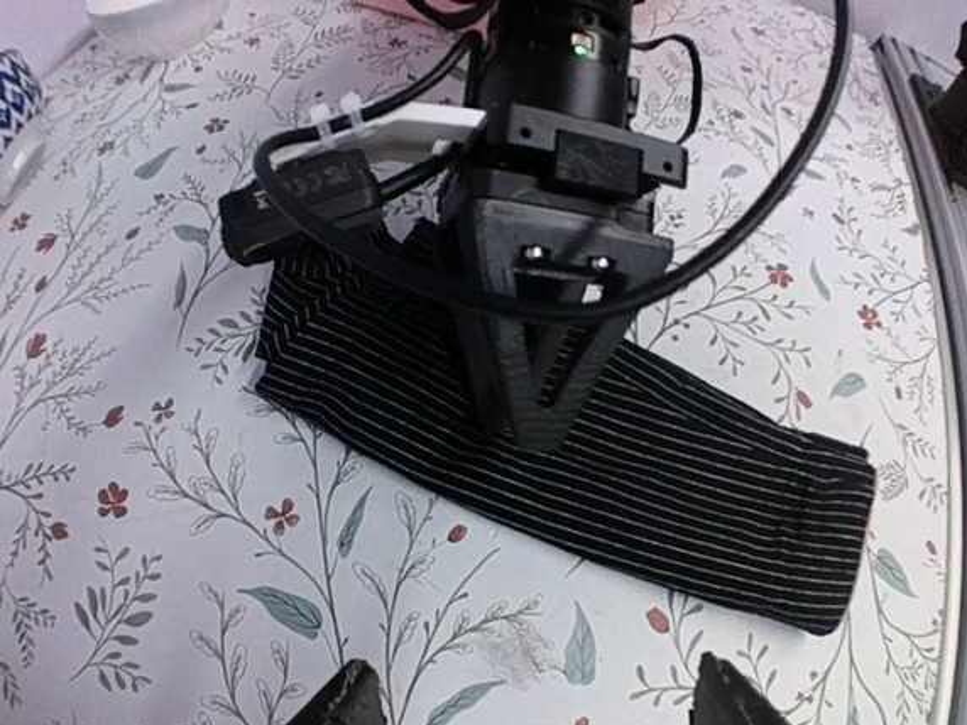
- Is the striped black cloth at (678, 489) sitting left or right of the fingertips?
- right
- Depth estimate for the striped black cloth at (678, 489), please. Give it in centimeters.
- 22.3 centimetres
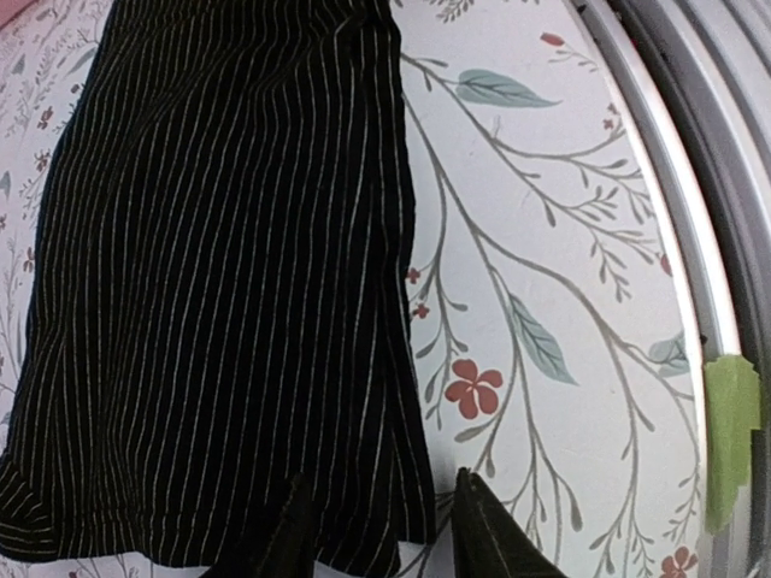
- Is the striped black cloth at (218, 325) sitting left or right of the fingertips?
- left
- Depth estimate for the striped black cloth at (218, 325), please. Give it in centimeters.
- 11.7 centimetres
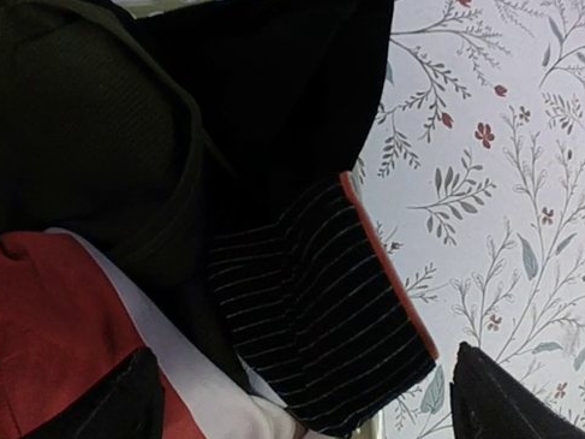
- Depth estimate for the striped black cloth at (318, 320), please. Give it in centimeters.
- 11.9 centimetres
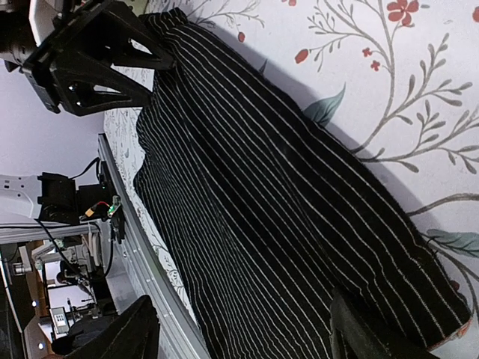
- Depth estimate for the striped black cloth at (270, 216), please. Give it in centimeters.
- 12.0 centimetres
